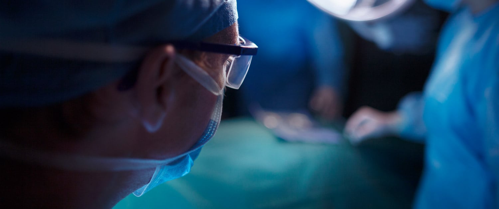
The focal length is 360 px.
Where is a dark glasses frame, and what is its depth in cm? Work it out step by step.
Pixel: (221, 48)
Edges: (171, 43), (257, 49)
Apparent size = √((257 − 171)² + (49 − 43)²) = 86 px
Physical size ≈ 6.8 cm
Depth = focal length × physical size / apparent size = 360 × 6.8 / 86 = 28.5 cm
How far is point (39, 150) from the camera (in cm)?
26.6
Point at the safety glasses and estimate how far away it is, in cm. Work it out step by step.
Pixel: (233, 60)
Edges: (173, 43), (249, 66)
Apparent size = √((249 − 173)² + (66 − 43)²) = 79 px
Physical size ≈ 7.3 cm
Depth = focal length × physical size / apparent size = 360 × 7.3 / 79 = 33.3 cm
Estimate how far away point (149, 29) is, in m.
0.250
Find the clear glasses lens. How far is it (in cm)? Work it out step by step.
Pixel: (237, 71)
Edges: (230, 87), (244, 55)
Apparent size = √((244 − 230)² + (87 − 55)²) = 35 px
Physical size ≈ 3.3 cm
Depth = focal length × physical size / apparent size = 360 × 3.3 / 35 = 33.9 cm
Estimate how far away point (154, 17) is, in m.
0.250
